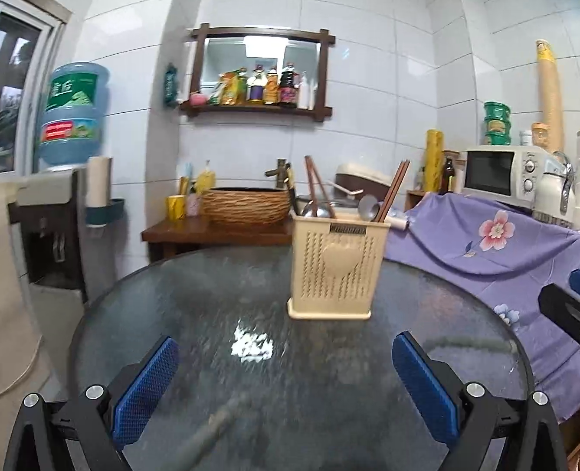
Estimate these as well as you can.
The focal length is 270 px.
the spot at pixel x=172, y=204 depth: 115.6 cm.
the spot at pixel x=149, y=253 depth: 98.3 cm.
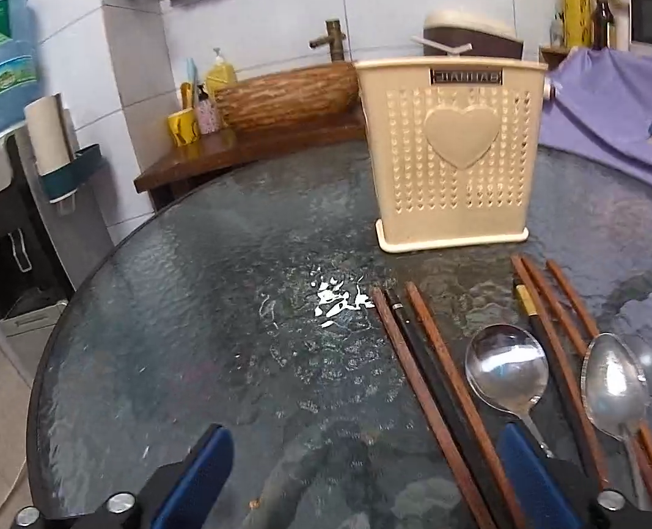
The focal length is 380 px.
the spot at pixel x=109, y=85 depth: 75.1 cm.
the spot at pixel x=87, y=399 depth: 22.6 cm.
